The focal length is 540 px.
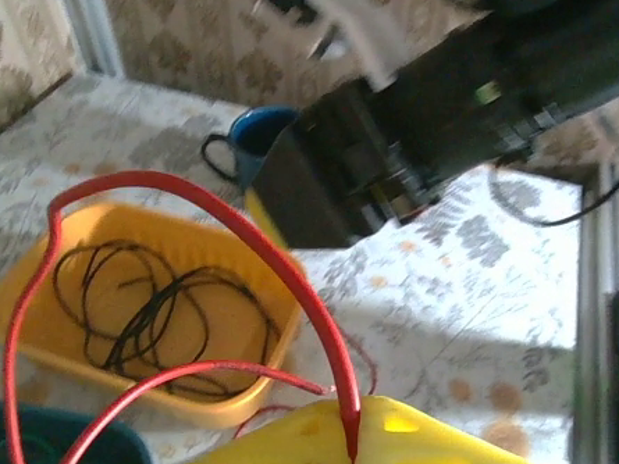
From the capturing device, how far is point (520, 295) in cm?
52.9

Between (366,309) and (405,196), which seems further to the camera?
(366,309)

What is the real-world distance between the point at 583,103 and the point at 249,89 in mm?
640

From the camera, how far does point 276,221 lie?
0.837 ft

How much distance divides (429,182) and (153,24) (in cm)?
66.0

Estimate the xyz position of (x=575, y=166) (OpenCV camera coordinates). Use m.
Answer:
(0.346, -0.086, 0.683)

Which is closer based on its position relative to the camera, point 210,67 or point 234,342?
point 234,342

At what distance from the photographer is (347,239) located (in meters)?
0.239

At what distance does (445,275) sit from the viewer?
1.792 ft

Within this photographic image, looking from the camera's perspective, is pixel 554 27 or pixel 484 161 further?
pixel 484 161

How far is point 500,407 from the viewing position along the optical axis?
451 mm

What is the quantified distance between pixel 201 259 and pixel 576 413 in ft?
1.201

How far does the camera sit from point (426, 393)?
46.0 cm

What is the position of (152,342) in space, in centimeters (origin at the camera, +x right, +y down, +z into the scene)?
(-13.7, 9.7, 48.4)

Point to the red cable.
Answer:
(155, 178)

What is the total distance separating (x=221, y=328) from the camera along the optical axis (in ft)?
1.646

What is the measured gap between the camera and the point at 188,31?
757 mm

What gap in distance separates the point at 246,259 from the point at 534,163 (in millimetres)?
422
